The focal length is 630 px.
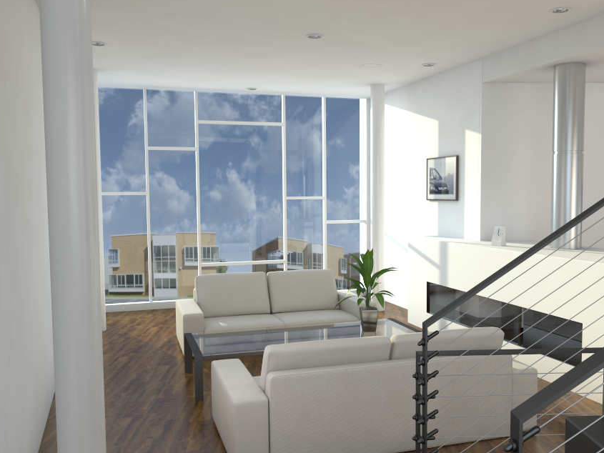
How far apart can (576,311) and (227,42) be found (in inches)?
122

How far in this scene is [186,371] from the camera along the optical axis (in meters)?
4.52

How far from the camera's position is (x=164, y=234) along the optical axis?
23.3ft

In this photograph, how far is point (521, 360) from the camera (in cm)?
444

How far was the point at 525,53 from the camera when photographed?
481cm

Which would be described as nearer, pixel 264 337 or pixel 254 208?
pixel 264 337

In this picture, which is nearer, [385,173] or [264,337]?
[264,337]

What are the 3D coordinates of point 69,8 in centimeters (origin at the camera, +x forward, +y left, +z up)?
(194, 69, 65)

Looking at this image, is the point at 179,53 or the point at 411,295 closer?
the point at 179,53

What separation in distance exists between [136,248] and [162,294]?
1.94 ft

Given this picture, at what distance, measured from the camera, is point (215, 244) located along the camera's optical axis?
23.9ft

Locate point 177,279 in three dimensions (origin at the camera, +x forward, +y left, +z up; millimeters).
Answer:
(7169, 1397, -592)

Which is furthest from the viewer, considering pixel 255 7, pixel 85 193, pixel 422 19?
pixel 422 19

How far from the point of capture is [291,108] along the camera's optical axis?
7462mm

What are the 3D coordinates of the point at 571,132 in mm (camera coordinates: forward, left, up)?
(4565, -1963, 685)

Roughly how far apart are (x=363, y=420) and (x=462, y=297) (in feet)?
3.82

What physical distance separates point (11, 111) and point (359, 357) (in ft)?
6.19

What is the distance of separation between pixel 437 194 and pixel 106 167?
11.5 ft

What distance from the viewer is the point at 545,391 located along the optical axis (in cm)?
123

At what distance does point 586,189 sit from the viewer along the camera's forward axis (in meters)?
5.45

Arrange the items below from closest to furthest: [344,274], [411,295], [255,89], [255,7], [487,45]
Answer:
[255,7] < [487,45] < [411,295] < [255,89] < [344,274]

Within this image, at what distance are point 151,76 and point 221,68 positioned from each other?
33.1 inches

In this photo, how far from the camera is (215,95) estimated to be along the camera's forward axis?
7.20 m
